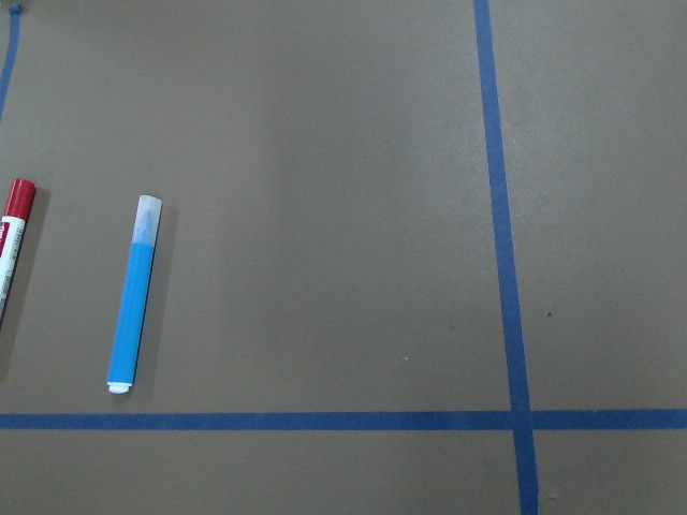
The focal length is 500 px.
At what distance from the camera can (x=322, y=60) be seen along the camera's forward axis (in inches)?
14.41

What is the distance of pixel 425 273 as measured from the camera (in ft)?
0.998

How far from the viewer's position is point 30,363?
344 millimetres

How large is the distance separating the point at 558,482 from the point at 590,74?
9.77 inches

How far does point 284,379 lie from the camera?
303 mm

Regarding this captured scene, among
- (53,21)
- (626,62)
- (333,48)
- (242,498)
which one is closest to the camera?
(242,498)

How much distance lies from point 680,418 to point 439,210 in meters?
0.171

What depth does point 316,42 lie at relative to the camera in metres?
0.372

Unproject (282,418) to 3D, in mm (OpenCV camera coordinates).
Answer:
(-36, 98, 297)

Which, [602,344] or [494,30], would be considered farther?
[494,30]

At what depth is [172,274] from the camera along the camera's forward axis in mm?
340

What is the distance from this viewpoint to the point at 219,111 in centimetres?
37.2

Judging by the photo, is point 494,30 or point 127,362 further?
point 494,30

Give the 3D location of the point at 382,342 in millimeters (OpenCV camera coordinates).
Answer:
(23, 52, 297)

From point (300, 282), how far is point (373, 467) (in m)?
0.118

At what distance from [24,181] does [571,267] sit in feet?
1.290

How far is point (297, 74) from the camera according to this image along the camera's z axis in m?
0.367

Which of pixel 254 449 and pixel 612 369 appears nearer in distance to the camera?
pixel 612 369

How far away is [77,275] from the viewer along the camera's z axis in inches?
14.03

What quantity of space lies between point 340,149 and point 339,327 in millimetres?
123

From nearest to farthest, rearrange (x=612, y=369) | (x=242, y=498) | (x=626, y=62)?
(x=612, y=369)
(x=242, y=498)
(x=626, y=62)

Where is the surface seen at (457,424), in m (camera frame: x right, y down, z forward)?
(0.064, 0.094, 0.276)

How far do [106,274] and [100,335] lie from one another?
0.043 m
